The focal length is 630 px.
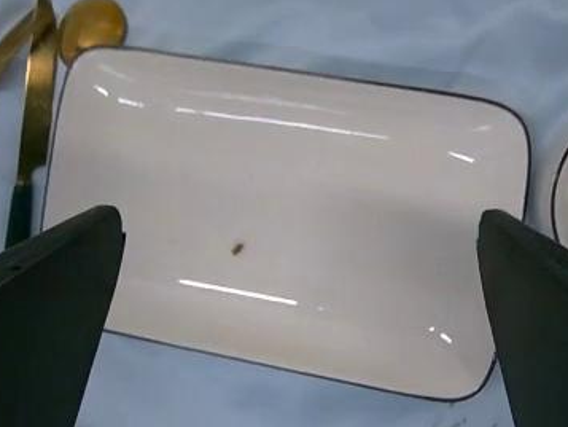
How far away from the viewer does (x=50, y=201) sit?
0.357m

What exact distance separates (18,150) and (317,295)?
198mm

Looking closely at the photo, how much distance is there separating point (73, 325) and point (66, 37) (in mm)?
281

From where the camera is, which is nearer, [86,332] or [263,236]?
[86,332]

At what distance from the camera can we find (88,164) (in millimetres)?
354

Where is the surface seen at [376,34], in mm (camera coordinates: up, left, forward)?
(96, -50, 327)

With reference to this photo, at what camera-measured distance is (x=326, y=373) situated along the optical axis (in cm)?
33.3

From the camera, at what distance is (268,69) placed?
1.074ft

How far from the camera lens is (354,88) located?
317mm

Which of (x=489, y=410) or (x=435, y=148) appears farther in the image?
(x=489, y=410)

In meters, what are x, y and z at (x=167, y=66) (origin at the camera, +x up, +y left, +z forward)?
(0.080, 0.063, 0.335)

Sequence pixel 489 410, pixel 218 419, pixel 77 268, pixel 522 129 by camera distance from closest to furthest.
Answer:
pixel 77 268 < pixel 522 129 < pixel 489 410 < pixel 218 419

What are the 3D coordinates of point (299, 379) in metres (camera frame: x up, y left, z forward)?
(-0.091, -0.009, 0.357)

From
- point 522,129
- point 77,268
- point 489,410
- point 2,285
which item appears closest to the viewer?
point 2,285

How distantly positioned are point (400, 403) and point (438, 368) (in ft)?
0.125

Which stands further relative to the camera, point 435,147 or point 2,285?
point 435,147

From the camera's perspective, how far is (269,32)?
0.340 m

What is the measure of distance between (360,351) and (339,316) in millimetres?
21

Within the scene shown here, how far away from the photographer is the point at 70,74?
34.2cm

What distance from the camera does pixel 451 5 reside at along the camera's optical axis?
31.5 cm

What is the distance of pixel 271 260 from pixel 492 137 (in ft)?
0.443

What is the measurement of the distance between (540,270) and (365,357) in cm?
23.7

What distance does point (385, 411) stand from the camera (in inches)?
13.82
